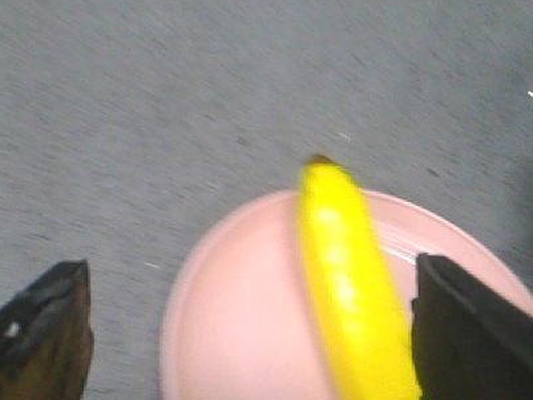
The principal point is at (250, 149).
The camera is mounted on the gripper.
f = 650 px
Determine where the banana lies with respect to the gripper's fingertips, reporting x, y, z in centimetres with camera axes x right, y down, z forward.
4.9, 4.2, 17.4
